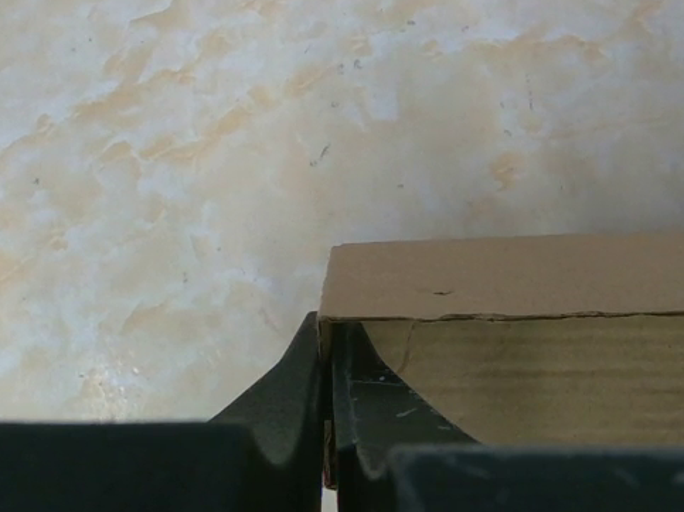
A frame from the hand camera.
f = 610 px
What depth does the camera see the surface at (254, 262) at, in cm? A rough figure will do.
Roughly 25 cm.

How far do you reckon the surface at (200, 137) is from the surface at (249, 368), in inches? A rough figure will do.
Approximately 4 in.

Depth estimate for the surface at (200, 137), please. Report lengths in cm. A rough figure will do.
Estimated at 25 cm.

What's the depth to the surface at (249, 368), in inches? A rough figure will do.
The camera is 9 in from the surface at (249, 368).

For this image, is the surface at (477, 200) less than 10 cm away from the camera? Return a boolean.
false

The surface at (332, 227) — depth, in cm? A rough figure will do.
I'd estimate 25 cm.

